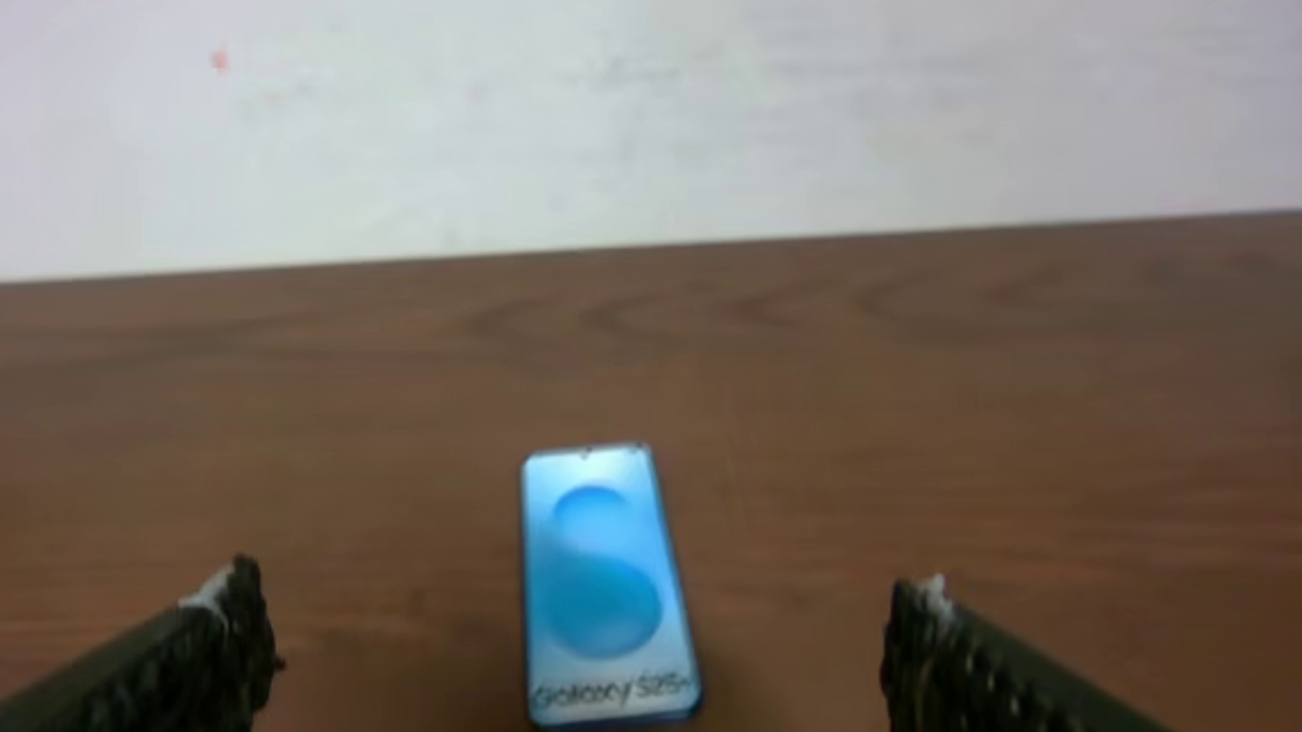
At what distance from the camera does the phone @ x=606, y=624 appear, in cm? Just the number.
33.3
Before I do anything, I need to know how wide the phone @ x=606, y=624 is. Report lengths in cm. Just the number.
7.3
